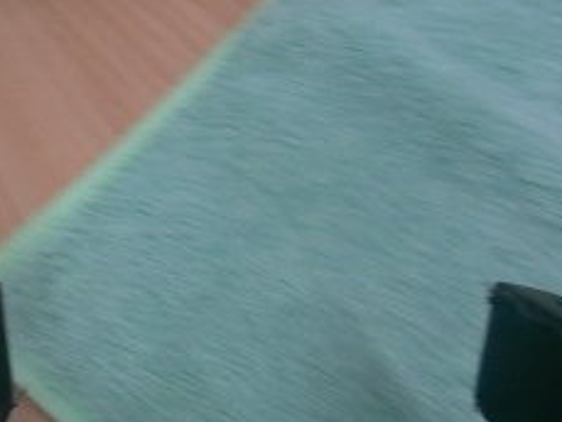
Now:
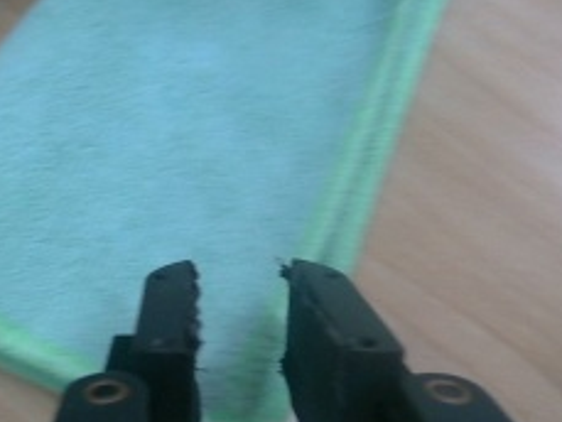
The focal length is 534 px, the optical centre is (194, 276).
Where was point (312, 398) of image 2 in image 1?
on the gripper
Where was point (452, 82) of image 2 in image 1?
out of view
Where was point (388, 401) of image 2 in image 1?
on the gripper
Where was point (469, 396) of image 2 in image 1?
on the gripper
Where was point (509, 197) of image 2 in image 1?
out of view
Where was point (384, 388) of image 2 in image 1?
on the gripper
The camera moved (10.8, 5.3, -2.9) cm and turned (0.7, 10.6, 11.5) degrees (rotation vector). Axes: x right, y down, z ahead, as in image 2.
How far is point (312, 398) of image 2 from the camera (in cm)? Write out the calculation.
Same point in image 1: it moves with the camera, so can't triangulate
Estimated depth ≈ 8.6 cm
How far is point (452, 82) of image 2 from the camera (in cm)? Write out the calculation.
Same point in image 1: out of view, so can't triangulate
Estimated depth ≈ 18.1 cm
